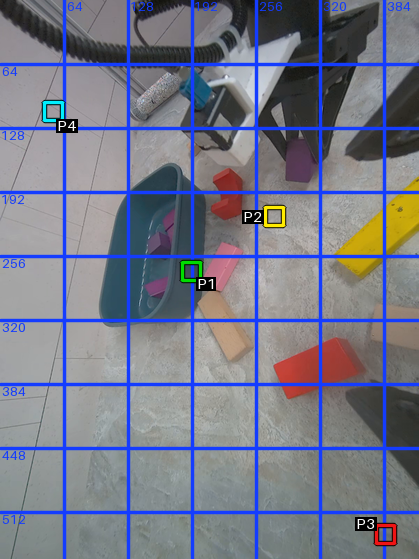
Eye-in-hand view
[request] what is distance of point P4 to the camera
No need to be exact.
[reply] Looks like 530 mm.
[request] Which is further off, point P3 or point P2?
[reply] Point P2 is further away.
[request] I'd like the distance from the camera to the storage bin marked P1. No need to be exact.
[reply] 333 mm from the camera.
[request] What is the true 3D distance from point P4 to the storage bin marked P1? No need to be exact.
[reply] About 529 mm.
